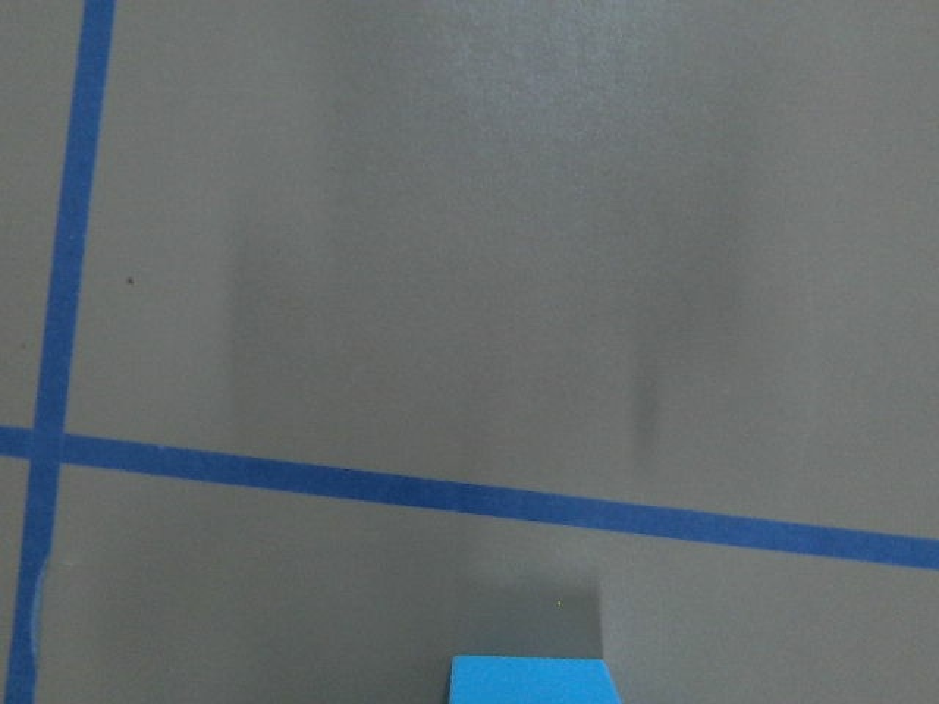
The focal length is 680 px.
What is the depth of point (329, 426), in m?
0.22
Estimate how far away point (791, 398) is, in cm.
22.1
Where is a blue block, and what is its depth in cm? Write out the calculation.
Position in the image: (480, 678)
Edges: (451, 679), (611, 679)
Size in the image = 611 - 451 = 160 px
Actual size: about 5.1 cm
Depth = focal length * actual size / size in the image = 680 * 5.1 / 160 = 21.7 cm
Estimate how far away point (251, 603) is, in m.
0.22
